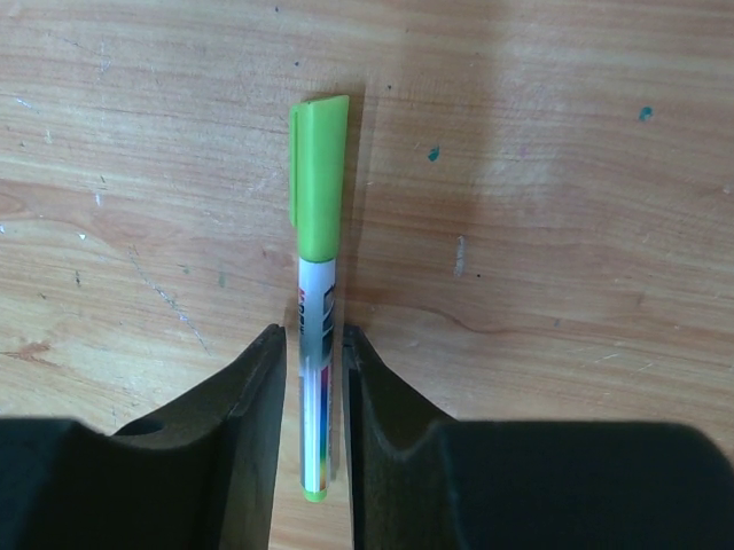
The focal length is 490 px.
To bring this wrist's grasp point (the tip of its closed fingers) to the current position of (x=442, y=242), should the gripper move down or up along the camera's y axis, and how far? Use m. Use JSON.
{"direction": "up", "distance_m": 0.027}

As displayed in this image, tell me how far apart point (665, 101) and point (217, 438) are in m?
0.111

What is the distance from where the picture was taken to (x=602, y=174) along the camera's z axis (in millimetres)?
118

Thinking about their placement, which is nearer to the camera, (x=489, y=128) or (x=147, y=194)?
(x=489, y=128)

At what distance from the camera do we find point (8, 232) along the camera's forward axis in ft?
0.493

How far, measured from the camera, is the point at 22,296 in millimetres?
163

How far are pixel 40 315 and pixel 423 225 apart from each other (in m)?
0.138

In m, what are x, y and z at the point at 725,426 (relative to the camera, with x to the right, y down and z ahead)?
(0.102, 0.043, 0.147)

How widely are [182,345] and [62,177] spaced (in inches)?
2.52

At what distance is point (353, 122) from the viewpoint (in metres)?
0.119

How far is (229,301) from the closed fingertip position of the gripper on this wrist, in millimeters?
29

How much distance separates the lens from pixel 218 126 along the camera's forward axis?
124 mm

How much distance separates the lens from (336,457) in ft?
0.585

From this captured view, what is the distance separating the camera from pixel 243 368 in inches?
4.18

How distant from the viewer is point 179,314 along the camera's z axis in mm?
157

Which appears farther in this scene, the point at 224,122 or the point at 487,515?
the point at 224,122

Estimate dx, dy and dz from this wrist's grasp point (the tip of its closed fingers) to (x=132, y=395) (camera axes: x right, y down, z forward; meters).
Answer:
(-0.072, 0.027, 0.031)

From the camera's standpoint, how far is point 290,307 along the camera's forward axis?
14.9 cm

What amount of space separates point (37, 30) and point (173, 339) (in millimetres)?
97

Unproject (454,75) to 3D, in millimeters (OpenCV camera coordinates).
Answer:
(19, -45, 111)

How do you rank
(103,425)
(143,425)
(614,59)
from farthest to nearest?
(103,425)
(614,59)
(143,425)

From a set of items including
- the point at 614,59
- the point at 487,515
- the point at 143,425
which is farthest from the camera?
the point at 614,59

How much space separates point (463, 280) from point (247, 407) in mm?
72

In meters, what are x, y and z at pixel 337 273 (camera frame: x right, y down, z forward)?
(-0.008, -0.001, 0.140)

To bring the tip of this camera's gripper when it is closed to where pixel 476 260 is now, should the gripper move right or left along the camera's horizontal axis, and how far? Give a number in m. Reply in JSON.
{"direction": "right", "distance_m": 0.045}

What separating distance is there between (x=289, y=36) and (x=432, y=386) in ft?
0.351
